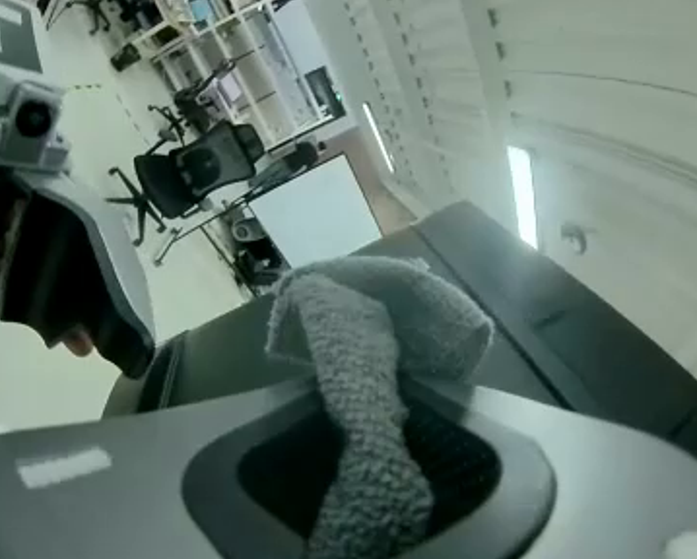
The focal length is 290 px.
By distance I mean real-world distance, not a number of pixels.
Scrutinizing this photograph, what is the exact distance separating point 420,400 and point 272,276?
386.6cm

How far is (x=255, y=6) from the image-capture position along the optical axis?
298.4 centimetres

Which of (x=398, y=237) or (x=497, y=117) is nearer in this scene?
(x=398, y=237)

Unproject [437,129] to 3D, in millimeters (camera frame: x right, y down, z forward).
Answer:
(1033, -1741, 3008)

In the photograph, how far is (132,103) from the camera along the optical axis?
245.1cm

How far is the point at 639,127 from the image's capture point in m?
0.861

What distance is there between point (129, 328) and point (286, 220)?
2.447m

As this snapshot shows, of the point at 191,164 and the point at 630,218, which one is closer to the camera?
the point at 630,218

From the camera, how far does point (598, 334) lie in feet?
0.775

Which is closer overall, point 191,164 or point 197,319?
point 191,164

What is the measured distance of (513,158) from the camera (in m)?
1.381

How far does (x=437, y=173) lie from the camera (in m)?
3.610

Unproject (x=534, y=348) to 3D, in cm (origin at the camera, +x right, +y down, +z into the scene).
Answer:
(17.6, 7.2, 25.2)

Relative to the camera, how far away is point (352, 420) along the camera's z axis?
0.082 m

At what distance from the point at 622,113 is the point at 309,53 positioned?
441.5 centimetres

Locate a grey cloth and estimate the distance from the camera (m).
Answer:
(369, 350), 0.095 m

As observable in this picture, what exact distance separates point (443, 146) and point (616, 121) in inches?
90.57

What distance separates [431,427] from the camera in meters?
0.083
